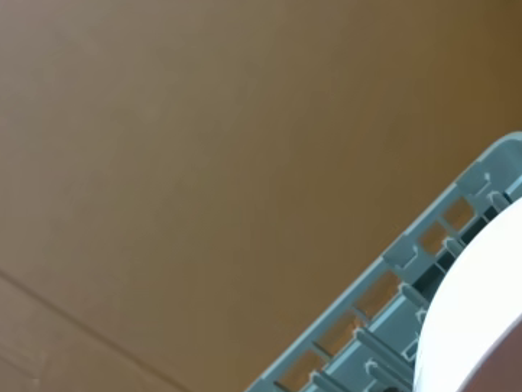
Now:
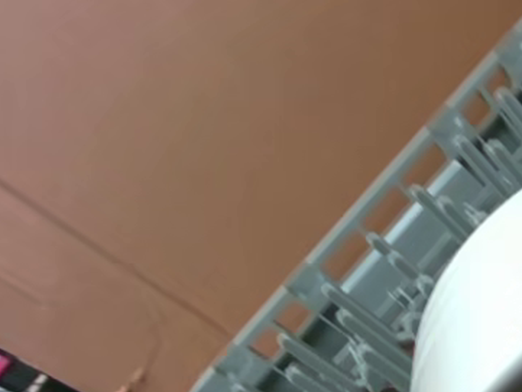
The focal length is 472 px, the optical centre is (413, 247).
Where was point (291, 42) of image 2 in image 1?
[273, 140]
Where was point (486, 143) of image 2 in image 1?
[441, 272]
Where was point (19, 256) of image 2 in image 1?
[15, 336]
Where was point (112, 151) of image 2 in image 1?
[101, 242]
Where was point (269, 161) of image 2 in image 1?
[250, 249]
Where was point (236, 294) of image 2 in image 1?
[216, 369]
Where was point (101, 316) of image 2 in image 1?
[89, 388]
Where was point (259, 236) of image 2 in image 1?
[239, 318]
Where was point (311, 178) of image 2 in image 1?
[291, 265]
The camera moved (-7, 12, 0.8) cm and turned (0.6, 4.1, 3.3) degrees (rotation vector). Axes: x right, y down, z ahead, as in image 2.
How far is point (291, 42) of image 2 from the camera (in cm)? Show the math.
In image 1: (273, 140)
Lens distortion: small
Corrected for the turn = (273, 140) rotated by (-0.6, -4.1, -3.3) degrees = (230, 152)
Disparity in y = 152 - 42 = 110 px
Pixels from centre = 152 - 247 = -95 px
Depth = (focal length · move down - pixels from centre · move ahead) / disparity = (472 · 12 - (-95) · 0.8) / 110 = (5664 - (-76)) / 110 = 5740 / 110 = 52.2 cm
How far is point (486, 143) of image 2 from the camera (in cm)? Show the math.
In image 1: (441, 272)
Lens distortion: small
Corrected for the turn = (441, 272) rotated by (-0.6, -4.1, -3.3) degrees = (409, 276)
Disparity in y = 276 - 143 = 133 px
Pixels from centre = 276 - 247 = 29 px
Depth = (focal length · move down - pixels from centre · move ahead) / disparity = (472 · 12 - 29 · 0.8) / 133 = (5664 - 23.2) / 133 = 5640.8 / 133 = 42.4 cm
